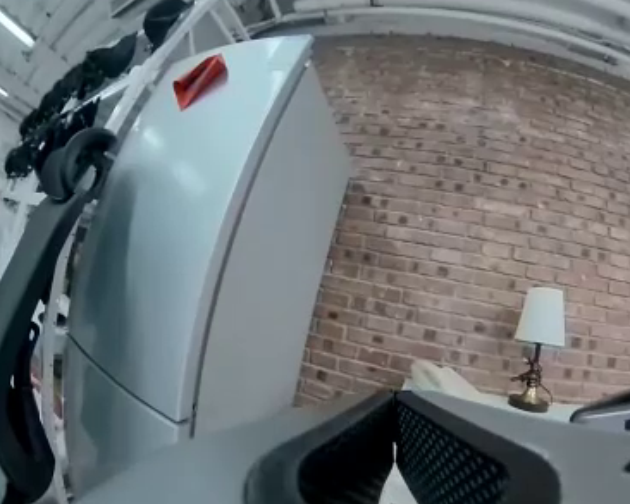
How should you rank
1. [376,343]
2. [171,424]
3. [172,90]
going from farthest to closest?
[376,343] > [172,90] > [171,424]

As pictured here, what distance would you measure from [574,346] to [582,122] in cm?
104.4

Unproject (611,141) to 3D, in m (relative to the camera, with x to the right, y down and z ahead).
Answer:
(1.315, -0.563, 0.655)

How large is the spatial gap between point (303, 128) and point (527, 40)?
1488 mm

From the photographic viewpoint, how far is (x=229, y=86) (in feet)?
1.828

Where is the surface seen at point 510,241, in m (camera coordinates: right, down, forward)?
(0.698, -0.047, 0.765)

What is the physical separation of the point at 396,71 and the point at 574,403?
5.560 feet

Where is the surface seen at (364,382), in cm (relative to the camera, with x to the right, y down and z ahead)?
(15.7, 46.5, 84.4)

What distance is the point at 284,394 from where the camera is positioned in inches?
31.20

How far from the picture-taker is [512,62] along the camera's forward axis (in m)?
0.943

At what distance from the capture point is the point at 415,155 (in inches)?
39.07

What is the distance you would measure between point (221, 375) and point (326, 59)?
163.3 cm

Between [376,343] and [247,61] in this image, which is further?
[376,343]

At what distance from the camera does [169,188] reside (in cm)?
53.1

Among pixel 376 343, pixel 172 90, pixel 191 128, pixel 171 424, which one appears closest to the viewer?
pixel 171 424

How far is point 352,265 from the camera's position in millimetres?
971

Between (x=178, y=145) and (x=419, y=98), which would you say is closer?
(x=178, y=145)

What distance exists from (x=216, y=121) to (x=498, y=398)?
42.63 inches

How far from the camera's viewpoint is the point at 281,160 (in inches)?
23.19

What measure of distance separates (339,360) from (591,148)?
4.684ft

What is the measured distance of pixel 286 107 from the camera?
0.555 meters

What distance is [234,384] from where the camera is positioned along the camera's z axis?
0.553m

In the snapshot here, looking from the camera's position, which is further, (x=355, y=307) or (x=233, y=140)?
(x=355, y=307)
